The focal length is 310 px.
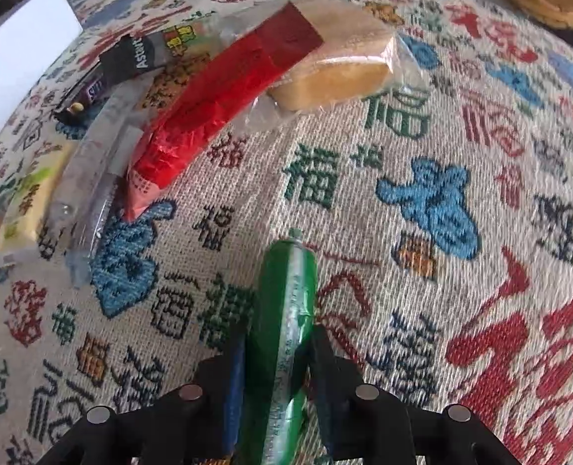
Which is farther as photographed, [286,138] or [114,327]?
[286,138]

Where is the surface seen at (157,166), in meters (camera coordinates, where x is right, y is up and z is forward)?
(-0.062, 0.033, 0.137)

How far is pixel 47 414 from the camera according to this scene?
0.108m

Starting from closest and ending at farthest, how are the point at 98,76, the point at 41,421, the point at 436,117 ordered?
the point at 41,421 → the point at 436,117 → the point at 98,76

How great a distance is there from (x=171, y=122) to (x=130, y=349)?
106 mm

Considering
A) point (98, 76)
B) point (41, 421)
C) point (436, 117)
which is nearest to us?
point (41, 421)

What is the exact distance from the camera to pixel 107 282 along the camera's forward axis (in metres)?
0.138

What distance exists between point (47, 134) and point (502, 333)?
349 millimetres

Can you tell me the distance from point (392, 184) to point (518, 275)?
0.276 ft

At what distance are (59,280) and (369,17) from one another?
0.776 ft

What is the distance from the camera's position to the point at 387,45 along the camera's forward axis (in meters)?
0.138

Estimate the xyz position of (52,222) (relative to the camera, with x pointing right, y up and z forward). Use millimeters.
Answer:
(-152, 10, 158)

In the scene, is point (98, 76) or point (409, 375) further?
point (98, 76)

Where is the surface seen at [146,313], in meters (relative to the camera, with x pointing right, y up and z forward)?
(-0.065, -0.037, 0.130)

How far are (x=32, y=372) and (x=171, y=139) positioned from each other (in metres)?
0.156

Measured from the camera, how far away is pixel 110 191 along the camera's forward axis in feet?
0.478

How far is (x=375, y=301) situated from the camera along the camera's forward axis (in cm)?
12.6

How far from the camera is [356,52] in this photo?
134 mm

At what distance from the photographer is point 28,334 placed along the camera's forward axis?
0.128m

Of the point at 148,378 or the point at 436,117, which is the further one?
the point at 436,117

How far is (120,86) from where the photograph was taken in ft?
0.589

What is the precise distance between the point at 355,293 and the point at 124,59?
21.8cm

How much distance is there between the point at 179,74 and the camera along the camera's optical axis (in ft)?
0.665
